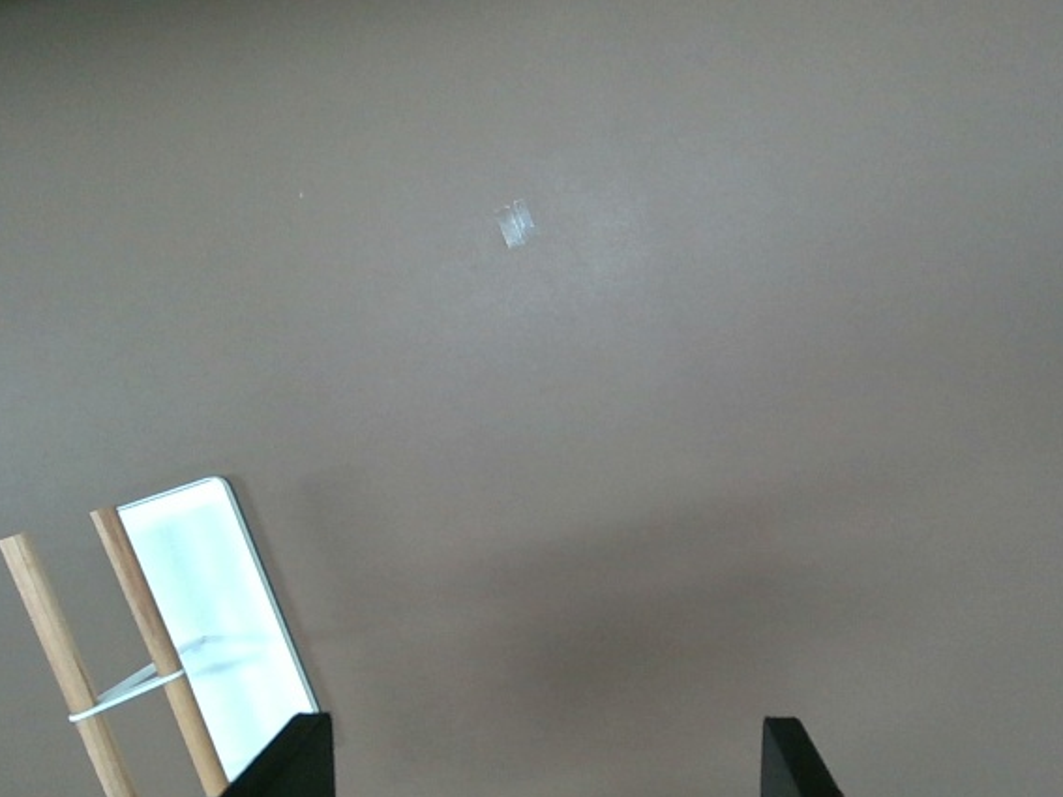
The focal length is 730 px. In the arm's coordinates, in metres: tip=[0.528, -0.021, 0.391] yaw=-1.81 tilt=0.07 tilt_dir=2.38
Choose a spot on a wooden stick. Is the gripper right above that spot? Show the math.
Wooden stick: at (113, 537)
Spot straight below the gripper: (602, 459)
Error right in the picture ≈ -0.312 m
Error up in the picture ≈ -0.029 m
Picture right, in the arm's axes = (cos(yaw), sin(yaw)) = (cos(-1.81), sin(-1.81)) = (-0.237, -0.972)
Picture up, in the arm's axes = (-sin(yaw), cos(yaw)) = (0.972, -0.237)
Move = error right × picture right + error up × picture up = -0.312 × (-0.237, -0.972) + (-0.029) × (0.972, -0.237) = (0.046, 0.310) m
Goal = tip + move = (0.528, -0.021) + (0.046, 0.310) = (0.574, 0.289) m
Distance to move = √(0.046² + 0.310²) = 0.313 m
Lined up (within 0.02 m)? 0.313 ≥ 0.02, so no
